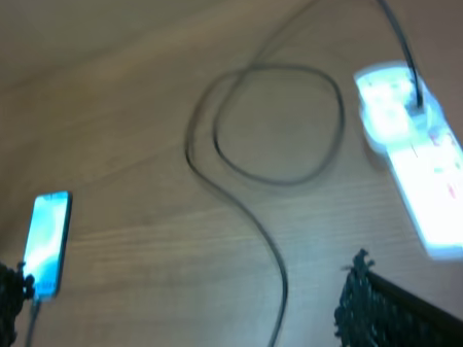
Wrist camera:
What's the span of the phone along its longest direction? A rough figure will do.
Answer: 16 cm
Say the depth of the phone. A rough figure will do.
Answer: 54 cm
